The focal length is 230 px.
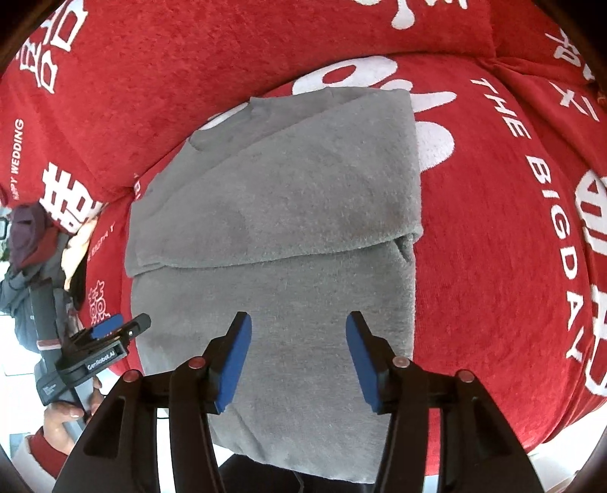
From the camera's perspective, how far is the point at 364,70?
0.678ft

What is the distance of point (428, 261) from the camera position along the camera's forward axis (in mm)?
160

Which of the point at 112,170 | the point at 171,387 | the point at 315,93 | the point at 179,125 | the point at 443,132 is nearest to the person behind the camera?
the point at 171,387

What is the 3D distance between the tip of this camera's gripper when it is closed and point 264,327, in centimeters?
8.9

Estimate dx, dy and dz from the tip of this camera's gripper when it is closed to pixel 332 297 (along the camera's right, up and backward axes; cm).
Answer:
(2.7, 0.6, -5.4)

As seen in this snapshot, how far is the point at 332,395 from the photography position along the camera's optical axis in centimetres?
17.3

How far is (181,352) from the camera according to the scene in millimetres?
254

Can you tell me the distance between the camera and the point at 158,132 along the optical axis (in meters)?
0.289

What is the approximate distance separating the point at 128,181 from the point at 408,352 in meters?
0.602

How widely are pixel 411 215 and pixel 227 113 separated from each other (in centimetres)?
31.0

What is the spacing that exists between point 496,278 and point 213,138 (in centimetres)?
37.8

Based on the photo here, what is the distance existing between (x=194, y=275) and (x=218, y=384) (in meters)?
0.214

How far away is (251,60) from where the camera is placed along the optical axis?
0.648ft

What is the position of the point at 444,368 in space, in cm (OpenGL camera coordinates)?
(11.5, -8.7, -14.2)

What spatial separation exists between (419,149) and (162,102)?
0.325 meters

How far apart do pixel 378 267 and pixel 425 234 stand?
0.048 metres

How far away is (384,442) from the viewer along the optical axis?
149 mm

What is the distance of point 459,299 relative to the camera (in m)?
0.145

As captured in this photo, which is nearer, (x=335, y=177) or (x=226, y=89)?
(x=335, y=177)

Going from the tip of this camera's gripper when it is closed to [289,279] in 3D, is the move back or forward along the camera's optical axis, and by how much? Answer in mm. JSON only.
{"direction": "forward", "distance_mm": 74}

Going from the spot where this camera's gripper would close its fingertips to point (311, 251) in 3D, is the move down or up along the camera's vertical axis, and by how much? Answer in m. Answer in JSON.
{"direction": "up", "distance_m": 0.042}

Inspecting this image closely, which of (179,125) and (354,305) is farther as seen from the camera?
(179,125)

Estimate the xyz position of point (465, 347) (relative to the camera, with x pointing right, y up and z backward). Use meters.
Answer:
(0.130, -0.069, -0.137)

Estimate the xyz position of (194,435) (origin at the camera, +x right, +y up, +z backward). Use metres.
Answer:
(-0.027, -0.047, -0.044)

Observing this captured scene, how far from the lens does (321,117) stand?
0.649ft

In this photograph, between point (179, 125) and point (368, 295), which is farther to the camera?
point (179, 125)

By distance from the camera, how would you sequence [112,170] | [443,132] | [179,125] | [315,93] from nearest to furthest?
[443,132] → [315,93] → [179,125] → [112,170]
